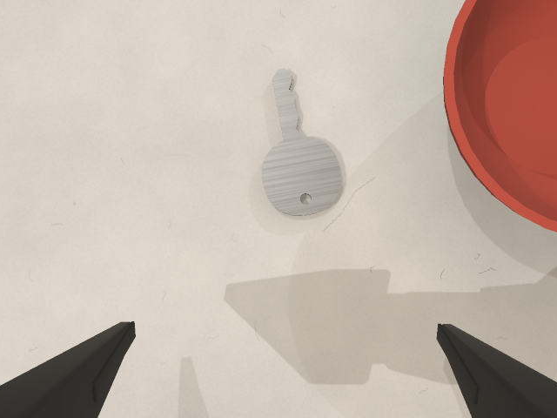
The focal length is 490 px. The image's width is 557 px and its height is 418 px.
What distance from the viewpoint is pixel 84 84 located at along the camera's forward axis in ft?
0.596

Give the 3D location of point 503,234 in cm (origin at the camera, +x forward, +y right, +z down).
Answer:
(17.4, 8.0, 0.9)

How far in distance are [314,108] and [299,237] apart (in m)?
0.047

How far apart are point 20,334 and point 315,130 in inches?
5.07

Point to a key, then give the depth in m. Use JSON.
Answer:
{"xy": [298, 161], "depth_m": 0.174}

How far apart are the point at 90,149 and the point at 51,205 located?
0.025m

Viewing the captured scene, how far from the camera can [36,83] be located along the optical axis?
0.182 meters

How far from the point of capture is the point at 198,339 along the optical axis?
17.6 centimetres

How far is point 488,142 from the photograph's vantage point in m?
0.170

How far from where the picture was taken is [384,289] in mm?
175

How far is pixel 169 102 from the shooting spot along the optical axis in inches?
7.10

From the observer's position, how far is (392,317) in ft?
0.571

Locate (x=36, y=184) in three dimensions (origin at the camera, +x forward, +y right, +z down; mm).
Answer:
(180, -87, -9)

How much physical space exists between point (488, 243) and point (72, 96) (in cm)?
16.0

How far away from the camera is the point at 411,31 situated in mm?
179
